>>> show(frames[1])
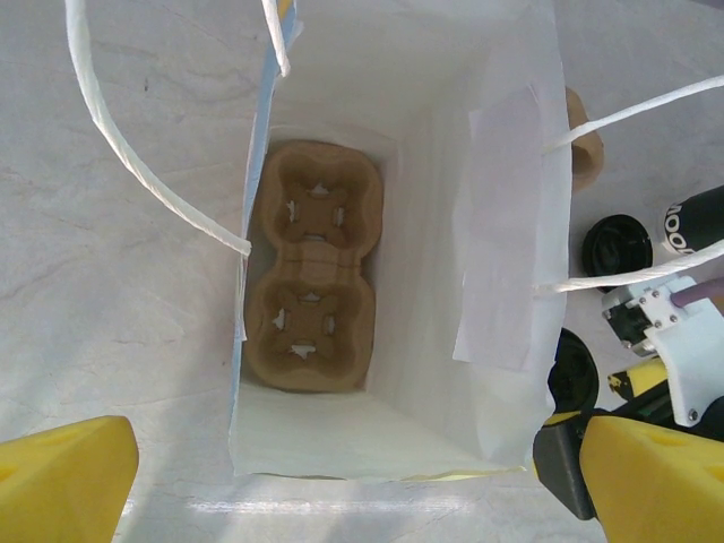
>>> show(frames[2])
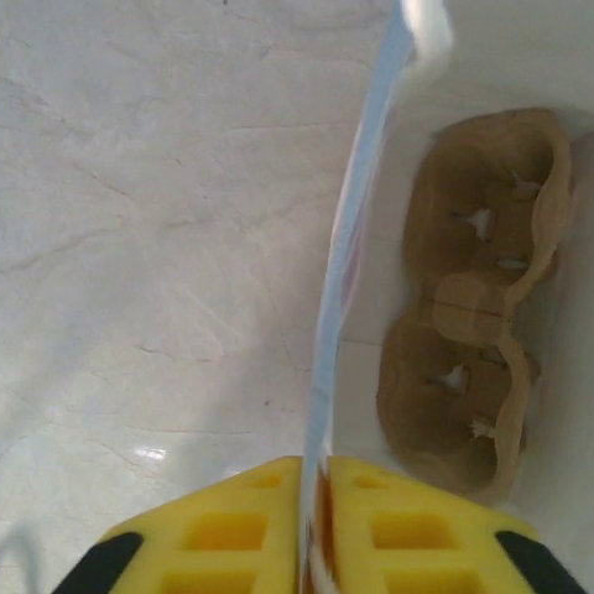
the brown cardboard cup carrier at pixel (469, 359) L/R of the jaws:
Right.
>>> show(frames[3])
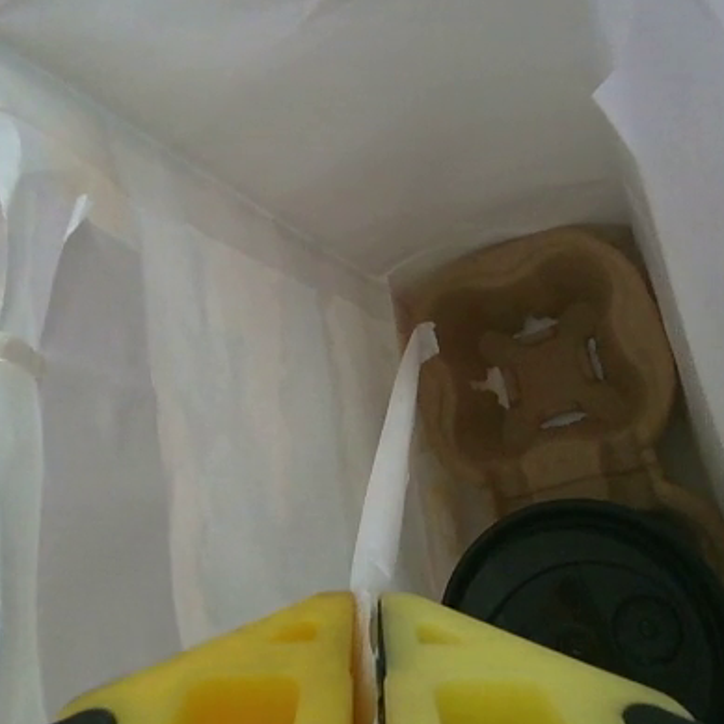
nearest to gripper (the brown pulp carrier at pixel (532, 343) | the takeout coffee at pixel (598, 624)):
The takeout coffee.
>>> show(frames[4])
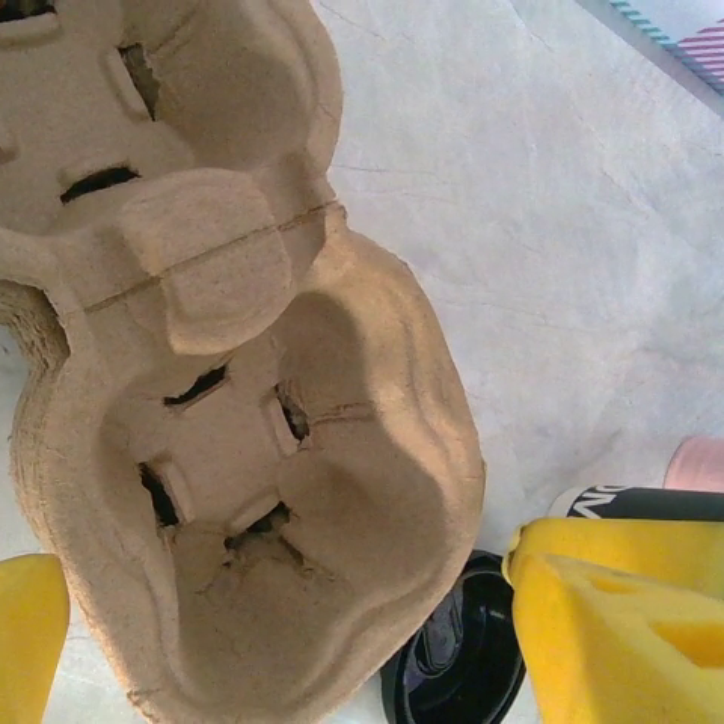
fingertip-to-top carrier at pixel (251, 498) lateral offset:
11 mm left.
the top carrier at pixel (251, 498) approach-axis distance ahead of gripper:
71 mm.
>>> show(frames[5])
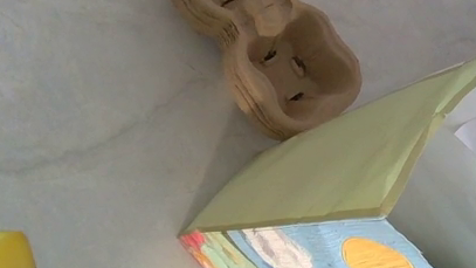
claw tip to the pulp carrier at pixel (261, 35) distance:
306 mm.
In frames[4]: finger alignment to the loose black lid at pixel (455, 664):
76 mm right, 170 mm down.
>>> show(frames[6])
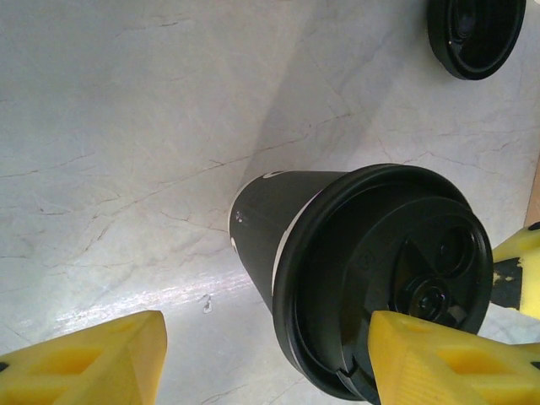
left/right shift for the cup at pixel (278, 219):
5 mm right.
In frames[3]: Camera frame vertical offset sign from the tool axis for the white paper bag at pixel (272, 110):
Up.
